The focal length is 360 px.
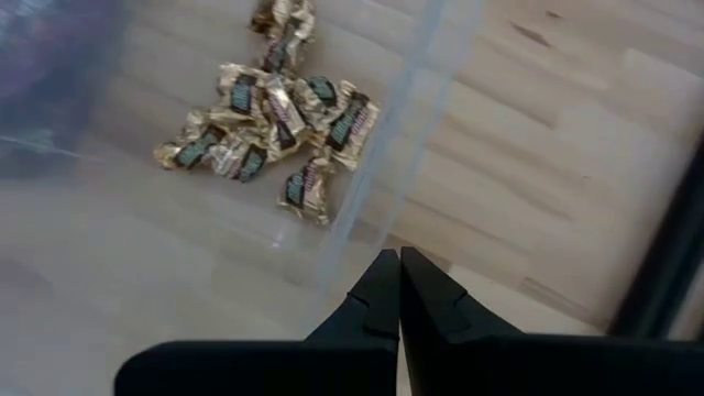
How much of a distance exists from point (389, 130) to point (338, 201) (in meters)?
0.061

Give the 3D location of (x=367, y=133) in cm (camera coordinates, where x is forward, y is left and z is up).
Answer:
(24.9, -0.9, 4.6)

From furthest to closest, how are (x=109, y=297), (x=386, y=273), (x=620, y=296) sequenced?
(x=109, y=297) → (x=620, y=296) → (x=386, y=273)

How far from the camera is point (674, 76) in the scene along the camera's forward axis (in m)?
0.238

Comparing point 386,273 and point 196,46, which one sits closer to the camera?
point 386,273

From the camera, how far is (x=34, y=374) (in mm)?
262

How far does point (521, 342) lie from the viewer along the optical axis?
3.6cm

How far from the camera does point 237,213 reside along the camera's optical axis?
254mm

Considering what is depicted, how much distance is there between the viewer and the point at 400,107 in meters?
0.248

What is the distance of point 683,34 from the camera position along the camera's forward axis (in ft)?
0.781

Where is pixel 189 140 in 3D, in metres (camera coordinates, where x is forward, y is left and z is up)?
(0.255, 0.119, 0.043)

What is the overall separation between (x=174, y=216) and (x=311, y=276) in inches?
4.28

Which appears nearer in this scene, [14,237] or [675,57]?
[675,57]

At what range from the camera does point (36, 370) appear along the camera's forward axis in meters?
0.262

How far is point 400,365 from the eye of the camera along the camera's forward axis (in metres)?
0.246

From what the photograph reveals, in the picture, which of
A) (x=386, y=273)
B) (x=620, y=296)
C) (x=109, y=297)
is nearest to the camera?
(x=386, y=273)

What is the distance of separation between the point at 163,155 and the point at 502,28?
256mm

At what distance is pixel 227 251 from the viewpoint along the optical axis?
0.833ft

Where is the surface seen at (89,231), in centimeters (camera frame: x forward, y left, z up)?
(26.0, 19.5, -2.3)

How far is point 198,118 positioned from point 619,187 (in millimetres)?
296

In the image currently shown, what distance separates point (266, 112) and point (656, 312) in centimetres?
28.9

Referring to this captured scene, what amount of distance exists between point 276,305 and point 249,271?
0.031m

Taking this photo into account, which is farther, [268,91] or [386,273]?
[268,91]
